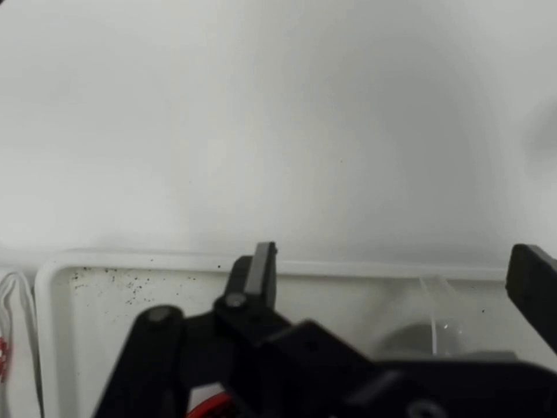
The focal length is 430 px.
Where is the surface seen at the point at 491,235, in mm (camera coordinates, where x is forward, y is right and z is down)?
(325, 168, 21)

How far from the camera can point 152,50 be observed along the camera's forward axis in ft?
1.108

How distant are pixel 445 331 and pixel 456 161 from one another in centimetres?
13.7

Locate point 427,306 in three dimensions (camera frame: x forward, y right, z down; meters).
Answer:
(0.335, 0.120, 0.079)

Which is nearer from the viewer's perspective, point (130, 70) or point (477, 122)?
point (477, 122)

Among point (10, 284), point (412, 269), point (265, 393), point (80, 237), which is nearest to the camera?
point (265, 393)

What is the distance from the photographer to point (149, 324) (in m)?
0.107

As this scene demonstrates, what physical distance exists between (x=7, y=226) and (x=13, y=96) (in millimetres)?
106

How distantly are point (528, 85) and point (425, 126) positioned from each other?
0.081 m

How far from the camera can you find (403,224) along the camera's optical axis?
331mm

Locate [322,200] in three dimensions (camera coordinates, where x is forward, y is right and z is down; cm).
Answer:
(33.6, 3.6, -0.7)

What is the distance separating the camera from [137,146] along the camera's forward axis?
348 mm

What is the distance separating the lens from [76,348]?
1.206ft

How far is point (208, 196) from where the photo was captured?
347mm

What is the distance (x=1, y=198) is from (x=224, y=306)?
332 millimetres

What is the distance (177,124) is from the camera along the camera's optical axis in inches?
13.48

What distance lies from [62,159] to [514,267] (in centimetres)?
33.7

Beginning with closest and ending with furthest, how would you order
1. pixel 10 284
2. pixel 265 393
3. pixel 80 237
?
pixel 265 393 < pixel 10 284 < pixel 80 237

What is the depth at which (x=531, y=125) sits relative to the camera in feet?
1.019

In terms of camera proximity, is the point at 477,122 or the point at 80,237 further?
the point at 80,237

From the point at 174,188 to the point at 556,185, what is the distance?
299 mm

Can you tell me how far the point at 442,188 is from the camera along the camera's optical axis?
12.77 inches

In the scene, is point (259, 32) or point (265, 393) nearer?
point (265, 393)
